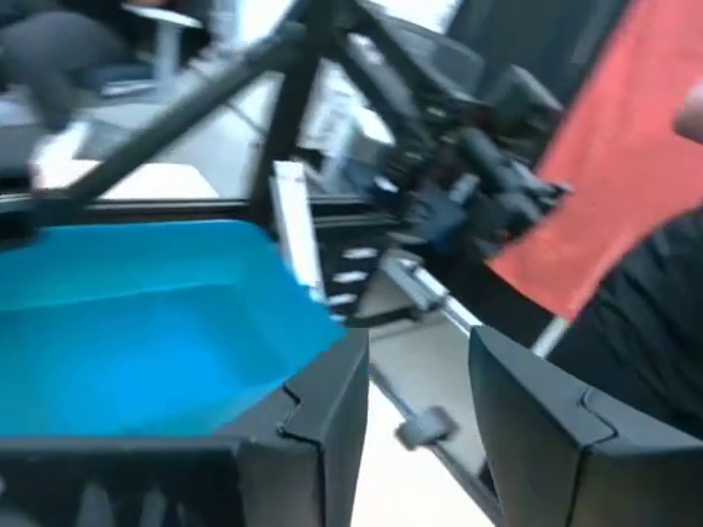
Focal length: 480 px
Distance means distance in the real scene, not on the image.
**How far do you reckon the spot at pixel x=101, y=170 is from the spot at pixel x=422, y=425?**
Looks like 34.1 centimeters.

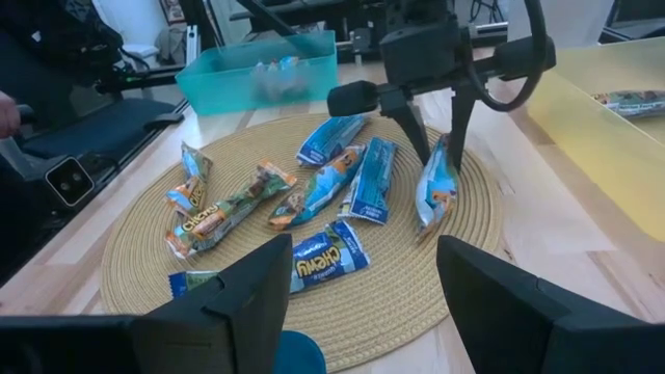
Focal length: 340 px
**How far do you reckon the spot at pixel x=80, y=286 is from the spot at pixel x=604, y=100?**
Looks like 54.7 centimeters.

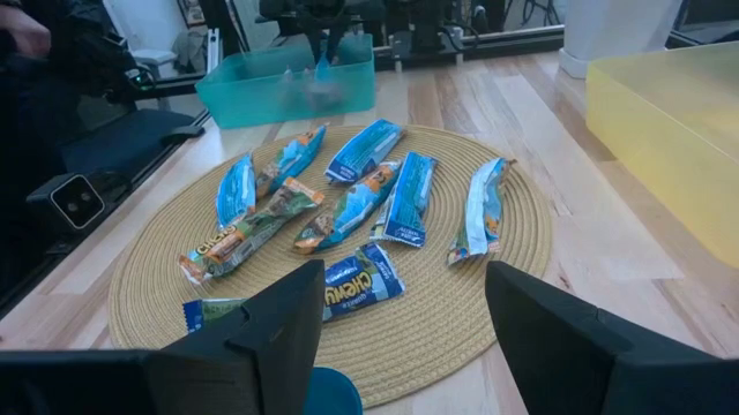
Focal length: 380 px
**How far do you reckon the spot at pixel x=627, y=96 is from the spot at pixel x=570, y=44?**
Looks like 26.7 centimeters.

